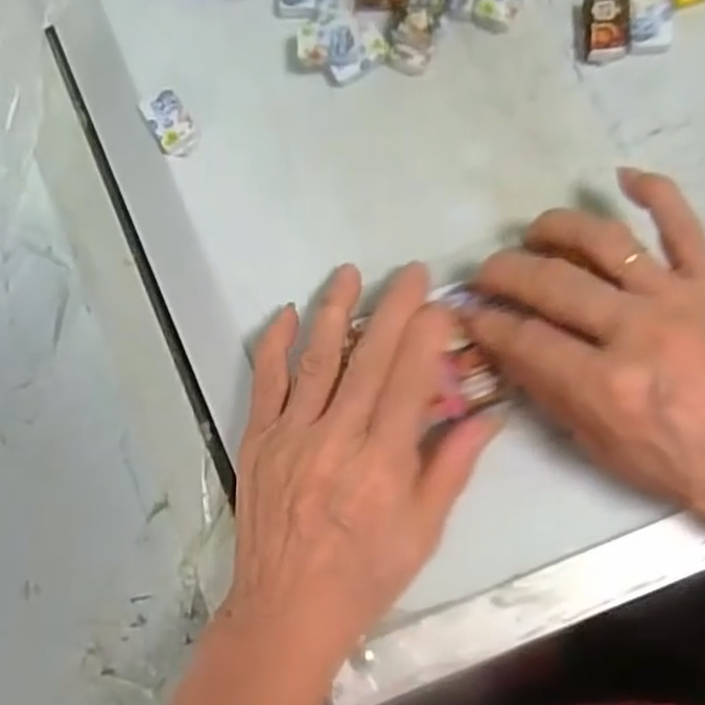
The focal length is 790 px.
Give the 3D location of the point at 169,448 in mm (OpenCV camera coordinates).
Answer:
(-79, 42, 349)

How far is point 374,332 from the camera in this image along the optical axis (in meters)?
0.32

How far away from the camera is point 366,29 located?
13.29 inches

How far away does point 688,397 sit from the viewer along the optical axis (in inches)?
10.10

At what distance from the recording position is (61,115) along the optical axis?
0.36m

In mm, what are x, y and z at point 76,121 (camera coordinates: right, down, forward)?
(-124, -104, 363)

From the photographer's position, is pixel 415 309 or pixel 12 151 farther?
pixel 12 151

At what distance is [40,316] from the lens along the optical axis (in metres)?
0.36

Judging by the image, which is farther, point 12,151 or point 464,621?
point 12,151

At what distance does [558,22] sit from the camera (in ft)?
1.09

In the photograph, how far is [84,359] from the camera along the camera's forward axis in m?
0.36

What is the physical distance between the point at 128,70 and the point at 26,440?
0.568 ft

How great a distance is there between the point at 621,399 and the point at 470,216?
0.365 feet

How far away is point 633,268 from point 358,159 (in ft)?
0.43

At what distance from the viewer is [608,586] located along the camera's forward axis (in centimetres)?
31.0

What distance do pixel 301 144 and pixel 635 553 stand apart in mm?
222

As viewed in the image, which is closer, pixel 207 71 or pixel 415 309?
pixel 415 309

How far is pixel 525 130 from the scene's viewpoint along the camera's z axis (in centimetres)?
33.2

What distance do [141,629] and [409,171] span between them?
9.01 inches

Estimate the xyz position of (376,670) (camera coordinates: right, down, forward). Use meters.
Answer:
(0.010, 0.130, 0.323)

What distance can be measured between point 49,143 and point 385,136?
0.15 m
